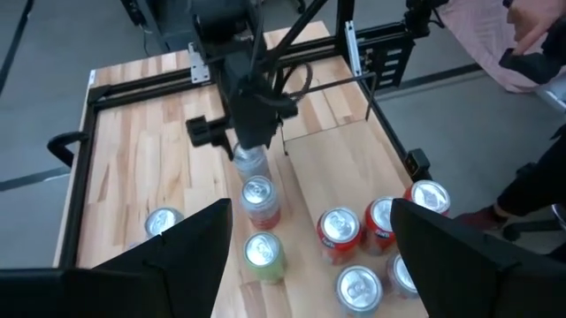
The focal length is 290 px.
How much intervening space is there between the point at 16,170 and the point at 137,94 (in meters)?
1.53

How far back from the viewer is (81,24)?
2.71 m

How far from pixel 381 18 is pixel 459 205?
152.8 cm

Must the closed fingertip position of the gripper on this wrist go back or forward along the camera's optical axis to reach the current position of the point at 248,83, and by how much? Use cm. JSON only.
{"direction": "forward", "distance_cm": 22.9}

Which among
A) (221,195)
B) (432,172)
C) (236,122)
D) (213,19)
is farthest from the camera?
(432,172)

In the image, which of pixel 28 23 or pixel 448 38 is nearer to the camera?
pixel 448 38

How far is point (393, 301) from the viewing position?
46.3cm

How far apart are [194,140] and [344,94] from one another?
18.87 inches

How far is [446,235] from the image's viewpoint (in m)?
0.07

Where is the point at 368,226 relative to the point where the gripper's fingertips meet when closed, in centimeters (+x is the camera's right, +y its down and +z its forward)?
(11.6, 7.8, 32.7)

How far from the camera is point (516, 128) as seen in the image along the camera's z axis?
1.68 metres

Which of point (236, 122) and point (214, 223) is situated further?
point (236, 122)

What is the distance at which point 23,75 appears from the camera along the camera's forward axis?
7.553 feet

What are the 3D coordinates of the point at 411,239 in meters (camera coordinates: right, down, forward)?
(0.041, 0.025, 0.092)

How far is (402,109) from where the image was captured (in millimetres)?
1831

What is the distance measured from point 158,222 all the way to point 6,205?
1777 millimetres

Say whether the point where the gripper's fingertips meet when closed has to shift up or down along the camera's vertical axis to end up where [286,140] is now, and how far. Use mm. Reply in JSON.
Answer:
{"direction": "up", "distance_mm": 70}

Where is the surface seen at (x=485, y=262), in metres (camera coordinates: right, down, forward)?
(0.044, 0.022, 0.062)

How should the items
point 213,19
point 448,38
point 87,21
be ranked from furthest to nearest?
point 87,21 > point 448,38 > point 213,19

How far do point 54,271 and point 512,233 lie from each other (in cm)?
170.9

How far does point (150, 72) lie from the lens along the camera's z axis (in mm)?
899

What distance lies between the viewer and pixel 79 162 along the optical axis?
699mm

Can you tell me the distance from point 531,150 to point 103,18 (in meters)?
3.63

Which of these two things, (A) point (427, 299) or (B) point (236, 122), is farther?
(B) point (236, 122)

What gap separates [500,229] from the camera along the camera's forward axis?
1.37m

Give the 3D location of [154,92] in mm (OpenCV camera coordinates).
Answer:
(-385, -208, 836)

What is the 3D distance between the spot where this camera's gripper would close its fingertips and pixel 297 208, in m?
0.50
